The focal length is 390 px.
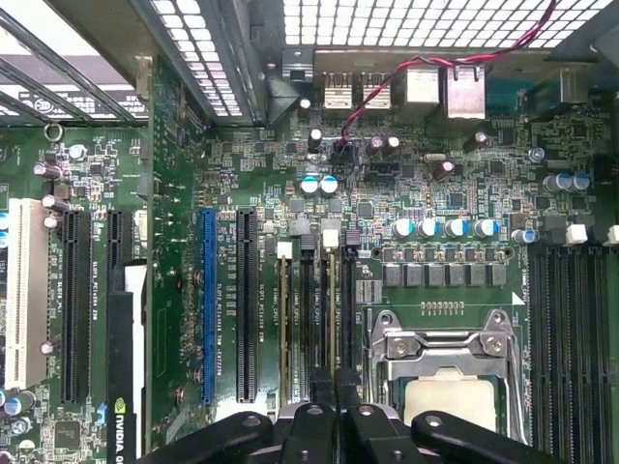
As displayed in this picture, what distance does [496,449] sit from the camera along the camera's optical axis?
3.25 inches

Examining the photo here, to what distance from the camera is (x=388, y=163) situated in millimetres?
181

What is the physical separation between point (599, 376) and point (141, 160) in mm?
249

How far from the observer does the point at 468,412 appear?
0.179 meters

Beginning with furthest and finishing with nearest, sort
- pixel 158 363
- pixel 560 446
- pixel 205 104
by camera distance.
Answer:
1. pixel 560 446
2. pixel 205 104
3. pixel 158 363

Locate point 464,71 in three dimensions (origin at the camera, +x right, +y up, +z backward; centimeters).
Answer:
(6.8, 7.2, -16.4)

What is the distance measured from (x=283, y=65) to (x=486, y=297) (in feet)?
0.479

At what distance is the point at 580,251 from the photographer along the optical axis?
0.598 feet

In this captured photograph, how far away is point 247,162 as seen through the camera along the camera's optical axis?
0.190 m

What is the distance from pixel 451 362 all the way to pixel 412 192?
8.4cm

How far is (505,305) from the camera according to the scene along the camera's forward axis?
190 mm

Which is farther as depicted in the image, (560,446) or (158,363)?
(560,446)

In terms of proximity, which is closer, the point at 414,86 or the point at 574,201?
the point at 414,86

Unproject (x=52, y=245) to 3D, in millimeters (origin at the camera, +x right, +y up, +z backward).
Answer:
(-124, -4, -185)

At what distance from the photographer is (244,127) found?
191mm

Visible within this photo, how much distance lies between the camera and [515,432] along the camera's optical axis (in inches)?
7.23

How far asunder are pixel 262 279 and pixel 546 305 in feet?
0.463

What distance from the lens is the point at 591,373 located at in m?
0.188

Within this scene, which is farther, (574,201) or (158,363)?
(574,201)

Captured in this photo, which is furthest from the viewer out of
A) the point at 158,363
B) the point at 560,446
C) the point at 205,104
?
the point at 560,446

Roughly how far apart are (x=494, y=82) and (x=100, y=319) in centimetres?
22.1

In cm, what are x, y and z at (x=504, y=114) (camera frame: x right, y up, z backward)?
(10.0, 6.3, -19.4)

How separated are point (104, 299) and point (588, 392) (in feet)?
0.793
